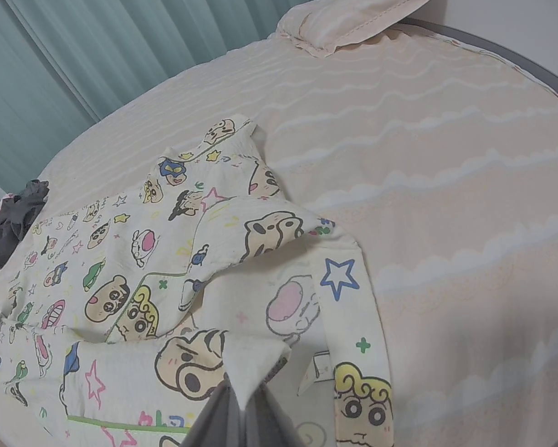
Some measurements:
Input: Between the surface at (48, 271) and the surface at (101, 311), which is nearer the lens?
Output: The surface at (101, 311).
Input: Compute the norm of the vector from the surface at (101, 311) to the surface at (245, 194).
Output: ~17.7cm.
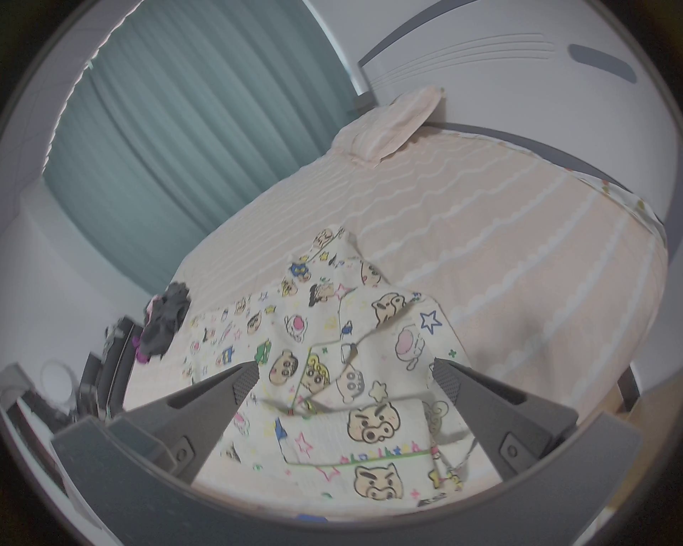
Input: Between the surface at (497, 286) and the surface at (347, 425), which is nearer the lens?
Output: The surface at (347, 425).
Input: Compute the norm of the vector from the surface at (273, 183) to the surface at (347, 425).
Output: ~165.0cm.
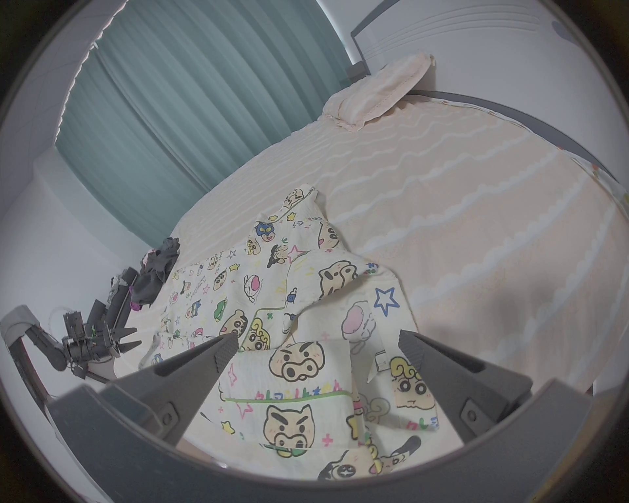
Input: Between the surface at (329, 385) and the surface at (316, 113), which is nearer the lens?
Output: The surface at (329, 385).
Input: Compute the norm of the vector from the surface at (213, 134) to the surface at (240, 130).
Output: ~25.4cm.
